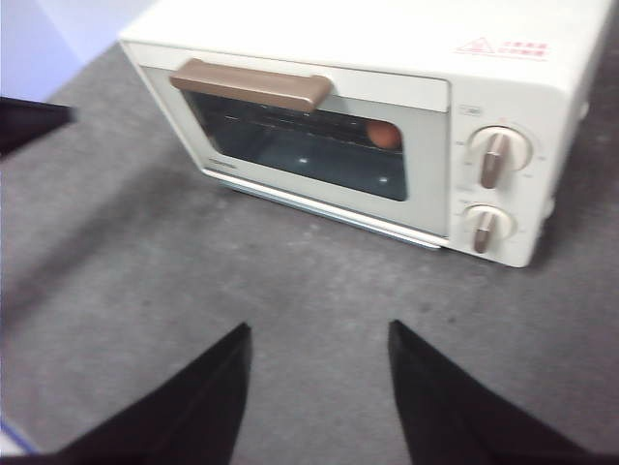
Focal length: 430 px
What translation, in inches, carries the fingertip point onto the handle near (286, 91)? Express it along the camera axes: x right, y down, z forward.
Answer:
-0.8, -4.8, 6.6
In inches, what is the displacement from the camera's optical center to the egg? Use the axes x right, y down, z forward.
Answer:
2.0, -2.8, 13.0
